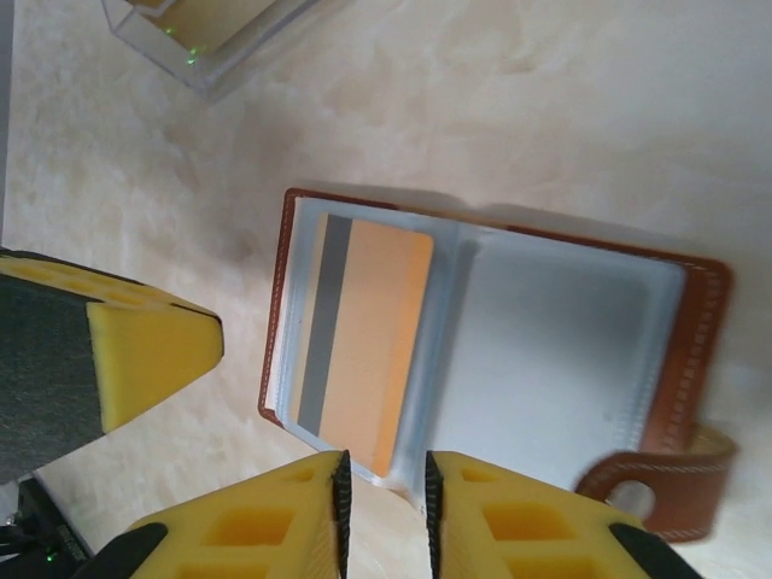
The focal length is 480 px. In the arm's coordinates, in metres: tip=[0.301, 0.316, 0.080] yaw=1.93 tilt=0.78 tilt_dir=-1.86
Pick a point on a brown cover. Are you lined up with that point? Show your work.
Brown cover: at (684, 457)
Spot straight below the gripper: (510, 412)
Offset right in the picture ≈ 0.045 m
Offset up in the picture ≈ 0.001 m
Picture right, in the arm's axes = (cos(yaw), sin(yaw)) = (cos(1.93), sin(1.93)) = (-0.352, 0.936)
Picture up, in the arm's axes = (-sin(yaw), cos(yaw)) = (-0.936, -0.352)
Move = offset right × picture right + offset up × picture up = 0.045 × (-0.352, 0.936) + 0.001 × (-0.936, -0.352) = (-0.017, 0.042) m
Target = tip + move = (0.301, 0.316) + (-0.017, 0.042) = (0.284, 0.358) m
Distance to move = √((-0.017)² + 0.042²) = 0.045 m
Lined up (within 0.02 m)? 0.045 ≥ 0.02, so no
